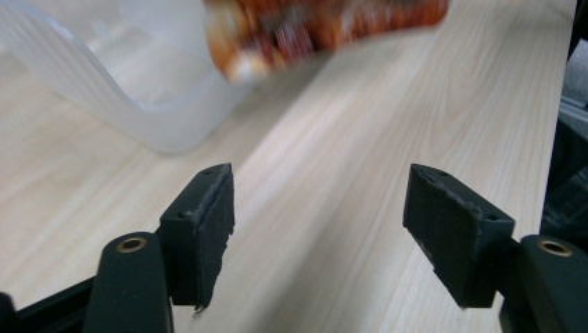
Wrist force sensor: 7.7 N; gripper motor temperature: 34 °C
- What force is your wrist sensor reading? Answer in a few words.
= 7.7 N
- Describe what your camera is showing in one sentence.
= Two black gripper jaws are open over a pale wood-grain table, with a clear plastic container at the upper left and a blurry red, orange and brown package at the top.
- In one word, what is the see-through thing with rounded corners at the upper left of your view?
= Container
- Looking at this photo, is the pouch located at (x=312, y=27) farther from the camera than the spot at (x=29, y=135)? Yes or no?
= No
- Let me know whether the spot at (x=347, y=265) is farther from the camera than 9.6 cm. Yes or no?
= Yes
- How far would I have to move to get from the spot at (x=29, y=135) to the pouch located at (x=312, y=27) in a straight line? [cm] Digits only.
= 18.8
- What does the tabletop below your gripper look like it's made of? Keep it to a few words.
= Light wood or wood-look laminate
